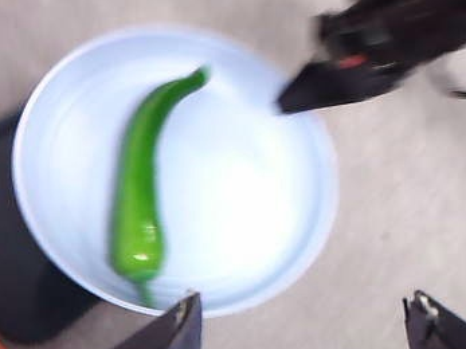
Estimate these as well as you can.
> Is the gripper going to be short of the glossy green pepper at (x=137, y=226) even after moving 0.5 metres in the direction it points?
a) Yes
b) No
b
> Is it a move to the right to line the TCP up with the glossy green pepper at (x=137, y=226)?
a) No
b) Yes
a
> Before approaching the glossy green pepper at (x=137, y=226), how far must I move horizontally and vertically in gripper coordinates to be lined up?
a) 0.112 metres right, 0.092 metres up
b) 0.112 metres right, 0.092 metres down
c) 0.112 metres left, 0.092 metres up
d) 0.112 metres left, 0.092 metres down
d
